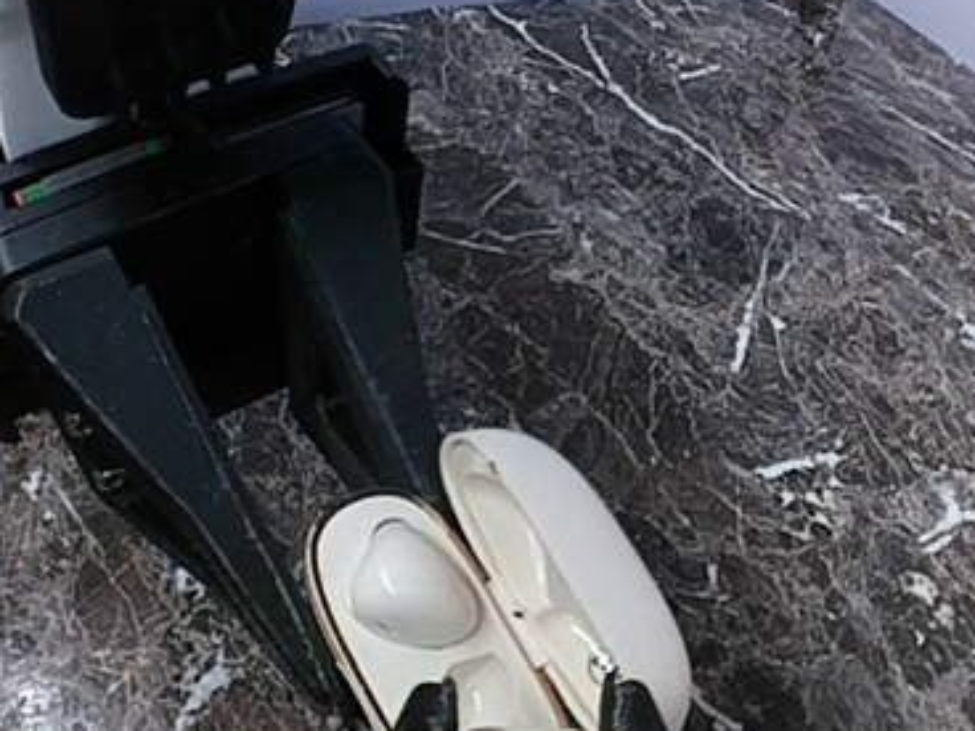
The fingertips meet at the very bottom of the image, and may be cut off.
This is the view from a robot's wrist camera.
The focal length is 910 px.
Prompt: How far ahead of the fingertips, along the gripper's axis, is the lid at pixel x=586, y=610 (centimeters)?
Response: roughly 1.6 centimeters

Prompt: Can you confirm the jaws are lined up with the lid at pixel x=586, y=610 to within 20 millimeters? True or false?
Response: true

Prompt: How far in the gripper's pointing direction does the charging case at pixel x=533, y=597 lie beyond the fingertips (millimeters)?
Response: roughly 21 millimeters

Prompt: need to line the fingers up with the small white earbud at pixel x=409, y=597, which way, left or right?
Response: left

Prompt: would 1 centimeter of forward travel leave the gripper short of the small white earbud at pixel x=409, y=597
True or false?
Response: true

